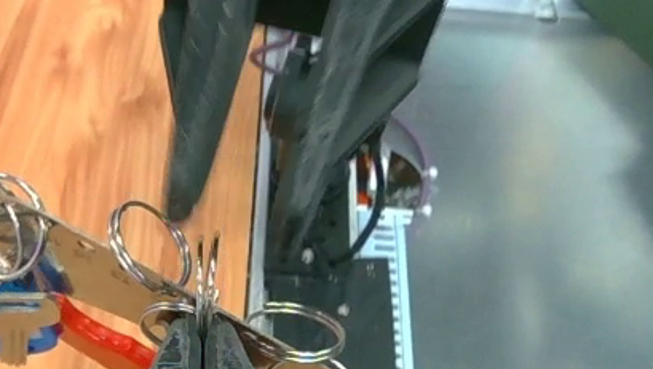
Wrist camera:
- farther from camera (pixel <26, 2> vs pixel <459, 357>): pixel <26, 2>
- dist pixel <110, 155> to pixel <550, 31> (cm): 49.1
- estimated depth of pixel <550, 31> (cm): 80.8
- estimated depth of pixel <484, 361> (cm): 55.3
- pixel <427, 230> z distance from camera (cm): 61.9
